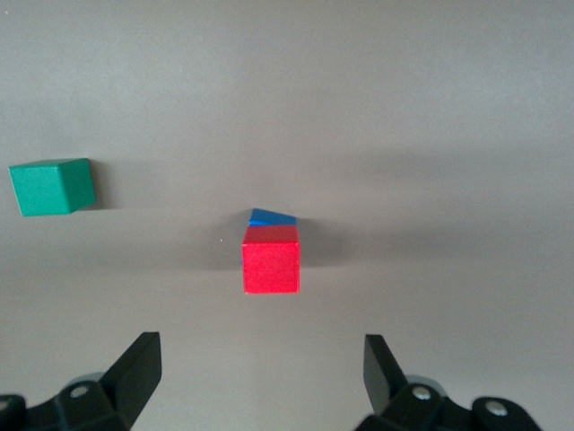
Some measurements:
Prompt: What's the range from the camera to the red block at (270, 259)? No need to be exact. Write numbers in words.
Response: thirty centimetres

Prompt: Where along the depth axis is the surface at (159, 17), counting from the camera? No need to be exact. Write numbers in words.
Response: thirty-three centimetres

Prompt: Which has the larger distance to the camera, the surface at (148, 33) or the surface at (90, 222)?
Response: the surface at (90, 222)

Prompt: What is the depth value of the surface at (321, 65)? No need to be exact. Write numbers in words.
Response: thirty-four centimetres

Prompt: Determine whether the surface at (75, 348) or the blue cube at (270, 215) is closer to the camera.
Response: the blue cube at (270, 215)

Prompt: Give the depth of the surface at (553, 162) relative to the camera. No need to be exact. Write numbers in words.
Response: thirty-seven centimetres

